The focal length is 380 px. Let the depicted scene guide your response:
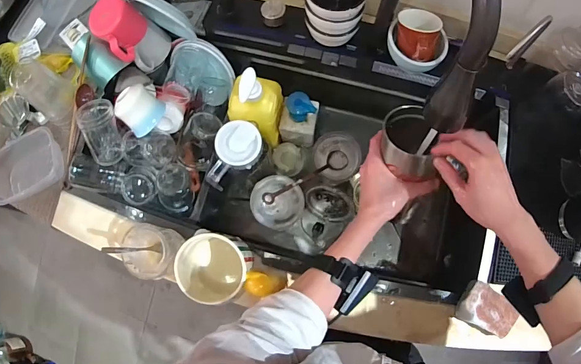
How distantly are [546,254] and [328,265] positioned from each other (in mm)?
258

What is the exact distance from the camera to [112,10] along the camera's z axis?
48.4cm

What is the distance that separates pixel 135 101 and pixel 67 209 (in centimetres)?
23.8

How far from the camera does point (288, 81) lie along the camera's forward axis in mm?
714

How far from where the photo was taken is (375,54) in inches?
23.28

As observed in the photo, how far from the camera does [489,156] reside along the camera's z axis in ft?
1.307

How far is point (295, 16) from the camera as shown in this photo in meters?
0.610

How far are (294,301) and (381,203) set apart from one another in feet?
0.577

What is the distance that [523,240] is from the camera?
36.2 cm

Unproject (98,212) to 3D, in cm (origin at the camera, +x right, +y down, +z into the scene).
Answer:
(-31.2, 6.0, 55.7)

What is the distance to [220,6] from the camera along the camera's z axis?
0.590 m

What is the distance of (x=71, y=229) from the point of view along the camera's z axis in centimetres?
56.1

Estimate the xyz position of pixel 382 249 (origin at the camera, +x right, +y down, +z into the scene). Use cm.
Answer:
(18.8, 14.3, 75.2)

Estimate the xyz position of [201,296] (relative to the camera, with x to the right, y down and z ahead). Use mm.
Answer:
(-125, 165, 504)

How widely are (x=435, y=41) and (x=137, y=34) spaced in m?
0.475

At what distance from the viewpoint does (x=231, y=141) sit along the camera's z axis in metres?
0.567

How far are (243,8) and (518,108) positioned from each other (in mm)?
542
